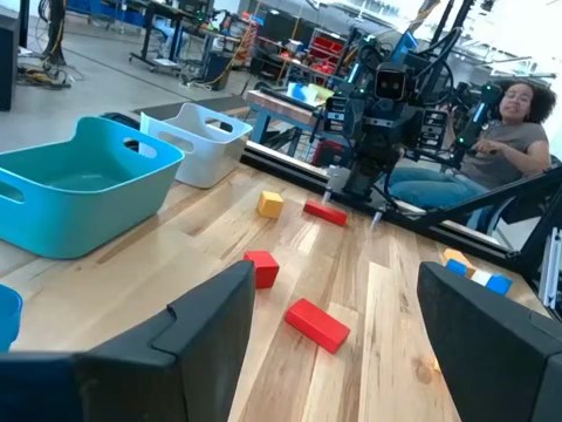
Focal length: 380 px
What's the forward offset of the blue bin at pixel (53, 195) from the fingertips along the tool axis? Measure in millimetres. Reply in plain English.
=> Around 187mm to go.
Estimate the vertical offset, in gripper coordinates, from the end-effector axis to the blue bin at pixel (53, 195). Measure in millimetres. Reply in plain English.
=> Move the gripper 31mm down.
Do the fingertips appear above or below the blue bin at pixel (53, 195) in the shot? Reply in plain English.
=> In the shot, the fingertips are below the blue bin at pixel (53, 195).
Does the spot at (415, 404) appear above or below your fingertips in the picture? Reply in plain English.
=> In the picture, the spot at (415, 404) is below the fingertips.
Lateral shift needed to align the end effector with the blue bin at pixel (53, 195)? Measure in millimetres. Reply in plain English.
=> From here, 213mm to the left.
